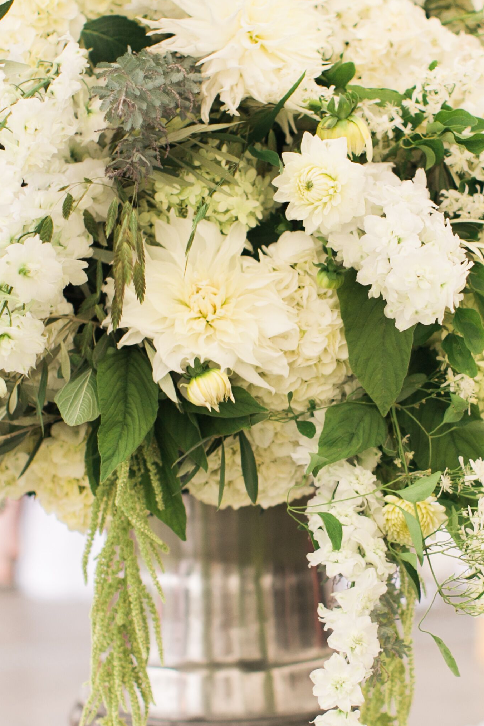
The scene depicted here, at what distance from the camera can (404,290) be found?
2.61ft

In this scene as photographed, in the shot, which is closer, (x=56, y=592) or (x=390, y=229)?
(x=390, y=229)

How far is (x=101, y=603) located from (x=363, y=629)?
194mm

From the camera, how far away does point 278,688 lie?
40.2 inches

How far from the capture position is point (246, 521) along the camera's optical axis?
102 cm

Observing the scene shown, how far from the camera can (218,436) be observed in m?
0.89

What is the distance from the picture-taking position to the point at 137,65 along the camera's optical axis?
0.82 metres

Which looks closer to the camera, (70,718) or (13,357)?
(13,357)

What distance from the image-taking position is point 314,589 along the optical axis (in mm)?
1060

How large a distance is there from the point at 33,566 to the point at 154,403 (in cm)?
425

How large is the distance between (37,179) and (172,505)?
0.79 ft

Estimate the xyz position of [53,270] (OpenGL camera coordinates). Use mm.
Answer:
(-118, 58, -793)

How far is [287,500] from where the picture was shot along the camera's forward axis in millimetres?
925

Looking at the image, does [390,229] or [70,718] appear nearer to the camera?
[390,229]

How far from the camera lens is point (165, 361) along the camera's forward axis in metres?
0.81

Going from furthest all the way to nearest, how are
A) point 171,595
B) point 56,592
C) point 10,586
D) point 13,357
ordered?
point 10,586 > point 56,592 > point 171,595 > point 13,357

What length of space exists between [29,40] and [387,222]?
0.97 feet

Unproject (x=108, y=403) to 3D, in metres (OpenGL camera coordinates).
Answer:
(-0.09, -0.03, -0.83)

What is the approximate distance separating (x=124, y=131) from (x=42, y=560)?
13.8ft

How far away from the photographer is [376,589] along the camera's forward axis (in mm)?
800

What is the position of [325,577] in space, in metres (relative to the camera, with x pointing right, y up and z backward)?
(0.07, -0.19, -1.08)

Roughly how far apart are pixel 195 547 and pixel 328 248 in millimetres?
305

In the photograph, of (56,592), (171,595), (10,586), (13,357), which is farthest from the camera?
(10,586)
